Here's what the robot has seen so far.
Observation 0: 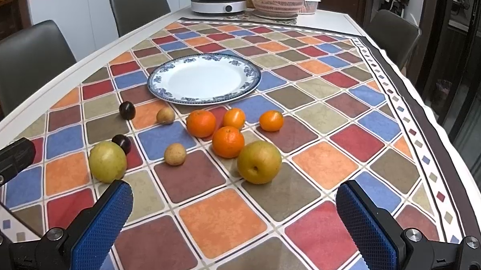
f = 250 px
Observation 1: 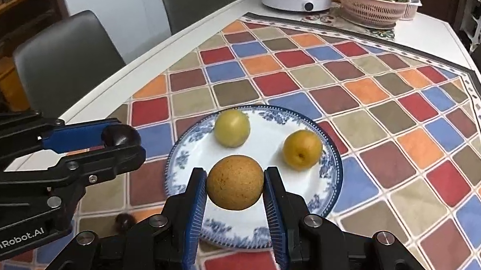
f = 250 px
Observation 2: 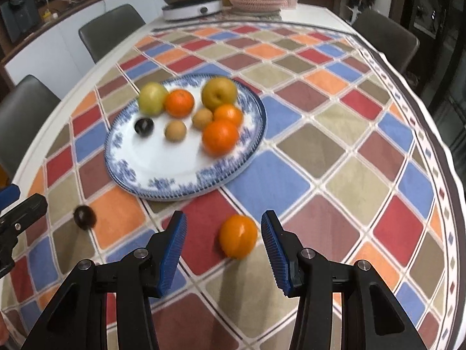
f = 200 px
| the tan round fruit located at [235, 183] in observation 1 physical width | 2.6 centimetres |
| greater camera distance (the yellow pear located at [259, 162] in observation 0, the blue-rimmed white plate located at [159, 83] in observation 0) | the blue-rimmed white plate |
